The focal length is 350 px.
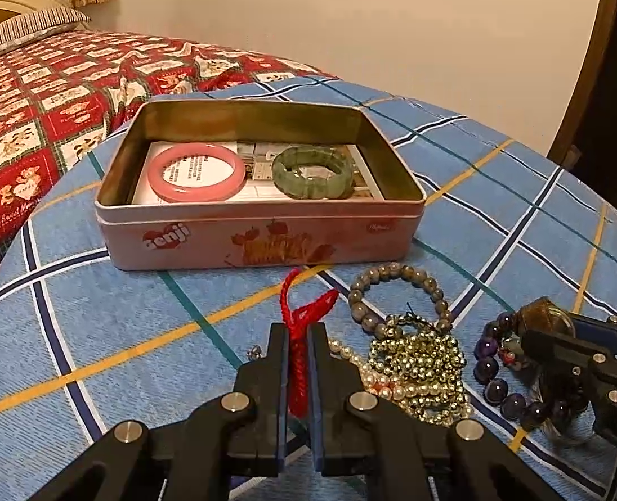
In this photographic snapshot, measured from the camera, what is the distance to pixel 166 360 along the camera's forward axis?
0.150 m

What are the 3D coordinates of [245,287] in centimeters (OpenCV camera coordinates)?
(-3.5, 2.1, 19.4)

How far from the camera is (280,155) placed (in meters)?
0.265

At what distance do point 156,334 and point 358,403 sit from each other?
0.120m

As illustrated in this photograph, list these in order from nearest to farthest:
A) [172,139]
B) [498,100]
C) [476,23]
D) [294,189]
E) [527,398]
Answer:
[527,398] → [294,189] → [172,139] → [476,23] → [498,100]

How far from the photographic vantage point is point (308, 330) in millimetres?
113

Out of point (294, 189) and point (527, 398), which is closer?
point (527, 398)

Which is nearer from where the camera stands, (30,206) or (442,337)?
(442,337)

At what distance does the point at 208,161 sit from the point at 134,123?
0.236 ft

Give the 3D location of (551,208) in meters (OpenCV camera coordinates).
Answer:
(0.255, -0.042, 0.295)

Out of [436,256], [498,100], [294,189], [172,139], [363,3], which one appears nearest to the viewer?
[436,256]

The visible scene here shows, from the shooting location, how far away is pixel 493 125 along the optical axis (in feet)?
3.680

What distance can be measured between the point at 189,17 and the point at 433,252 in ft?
7.450

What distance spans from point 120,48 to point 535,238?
94.9cm

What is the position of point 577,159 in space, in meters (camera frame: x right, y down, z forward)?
(1.515, -0.493, 1.455)

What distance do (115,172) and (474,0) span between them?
1315mm

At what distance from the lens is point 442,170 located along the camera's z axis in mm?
319

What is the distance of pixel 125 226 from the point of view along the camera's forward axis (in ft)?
0.543

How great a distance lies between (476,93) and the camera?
109.9 centimetres

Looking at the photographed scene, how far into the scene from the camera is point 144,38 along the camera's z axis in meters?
0.791

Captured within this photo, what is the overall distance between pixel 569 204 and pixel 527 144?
1000 millimetres

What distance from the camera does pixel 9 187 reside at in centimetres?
24.7

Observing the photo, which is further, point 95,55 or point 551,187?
point 95,55
